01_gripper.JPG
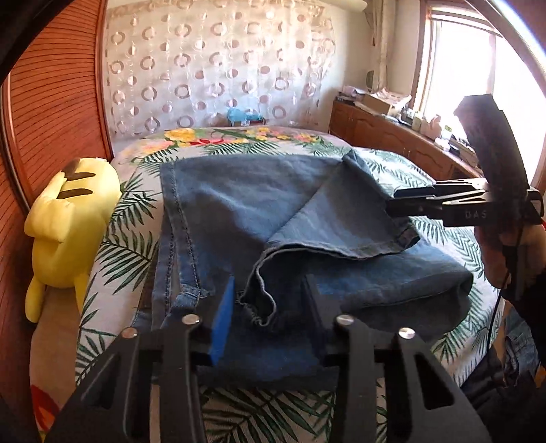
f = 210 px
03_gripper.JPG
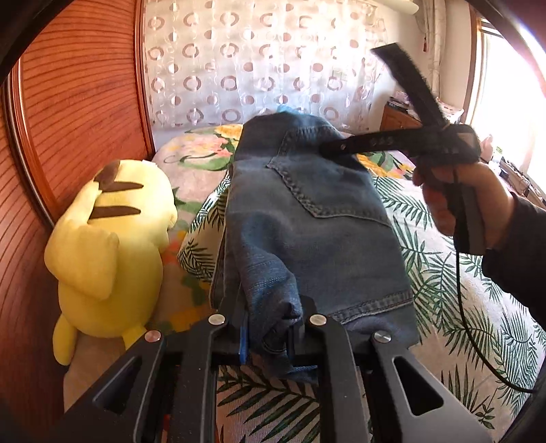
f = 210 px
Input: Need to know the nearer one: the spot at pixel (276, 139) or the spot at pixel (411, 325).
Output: The spot at pixel (411, 325)
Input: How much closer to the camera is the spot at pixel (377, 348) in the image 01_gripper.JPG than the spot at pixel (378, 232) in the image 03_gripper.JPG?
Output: 93 millimetres
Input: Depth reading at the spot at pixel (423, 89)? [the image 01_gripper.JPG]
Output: Approx. 1235 millimetres
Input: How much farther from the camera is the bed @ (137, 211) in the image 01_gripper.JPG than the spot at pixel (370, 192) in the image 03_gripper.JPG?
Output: 43 millimetres
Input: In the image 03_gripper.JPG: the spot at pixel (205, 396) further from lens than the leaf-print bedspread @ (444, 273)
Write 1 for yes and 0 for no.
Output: 0
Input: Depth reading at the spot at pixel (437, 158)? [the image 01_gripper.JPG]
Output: Approx. 1007 millimetres
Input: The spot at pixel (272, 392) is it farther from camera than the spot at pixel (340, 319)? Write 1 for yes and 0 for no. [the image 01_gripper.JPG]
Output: 1
